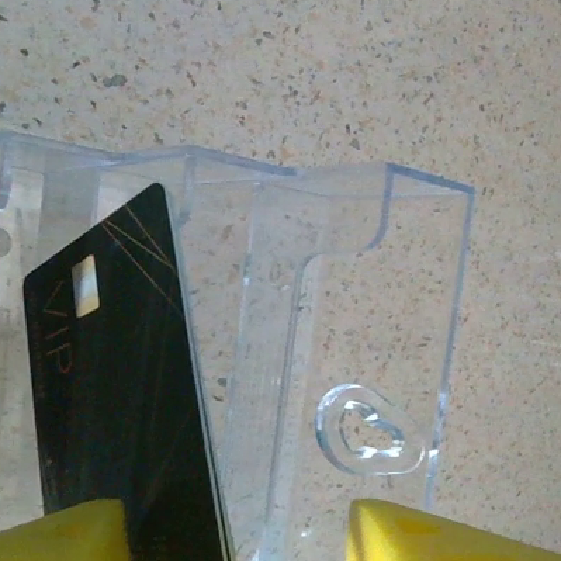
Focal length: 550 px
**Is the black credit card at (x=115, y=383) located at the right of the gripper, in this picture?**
no

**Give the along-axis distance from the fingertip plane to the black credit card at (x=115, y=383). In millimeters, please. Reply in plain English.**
Along the gripper's pointing direction, the black credit card at (x=115, y=383) lies ahead of the fingertips by 16 millimeters.

